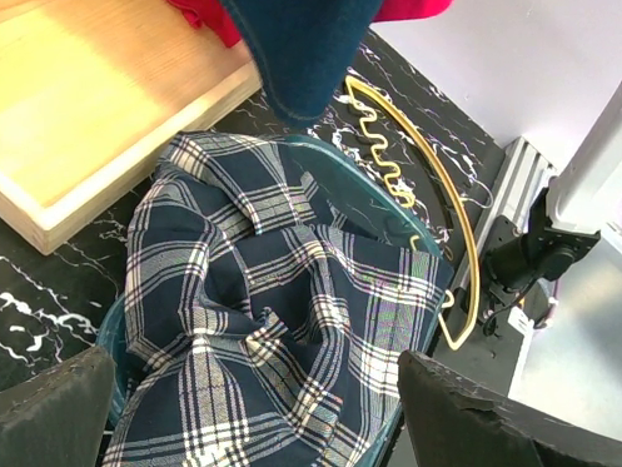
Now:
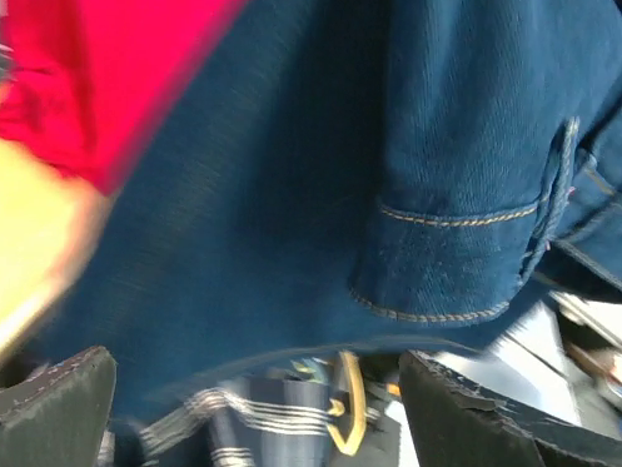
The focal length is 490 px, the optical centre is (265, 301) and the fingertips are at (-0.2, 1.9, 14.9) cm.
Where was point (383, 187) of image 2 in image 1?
out of view
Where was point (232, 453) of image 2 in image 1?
[329, 300]
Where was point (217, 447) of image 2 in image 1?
[315, 293]
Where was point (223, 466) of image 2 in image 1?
[319, 310]
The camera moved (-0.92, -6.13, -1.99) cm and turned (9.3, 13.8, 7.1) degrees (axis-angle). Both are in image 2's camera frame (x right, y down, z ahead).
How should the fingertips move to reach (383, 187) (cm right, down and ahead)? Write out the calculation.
In image 1: out of view, so can't triangulate
Depth ≈ 18.0 cm
Right of the camera = (x - centre x) * depth / focal length = (383 - 265) * 18.0 / 490 = 4.3 cm
Down from the camera = (y - centre y) * depth / focal length = (187 - 301) * 18.0 / 490 = -4.2 cm
From the fingertips = (right, down, depth) - fingertips = (4.3, -4.2, 18.0) - (-0.2, 1.9, 14.9) = (4.5, -6.1, 3.1) cm
Would the fingertips close on that exact spot? no
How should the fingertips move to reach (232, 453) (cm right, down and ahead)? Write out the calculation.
In image 1: (329, 300)
Lens distortion: small
Without the rotation = (329, 300) rotated by (-9.3, -13.8, -7.1) degrees = (215, 380)
Parallax in y = 380 - 453 = -73 px
Pixels from centre = 380 - 301 = 79 px
Depth = (focal length * move down - pixels from centre * move ahead) / parallax = (490 * (-6.13) - 79 * (-1.99)) / (-73) = (-3003.7 - (-157.21)) / (-73) = -2846.49 / (-73) = 39.0 cm
Right of the camera ≈ -2.7 cm
Down from the camera ≈ 12.2 cm
From the fingertips = (right, down, depth) - fingertips = (-2.7, 12.2, 39.0) - (-0.2, 1.9, 14.9) = (-2.5, 10.3, 24.1) cm
Would the fingertips close on that exact spot? no
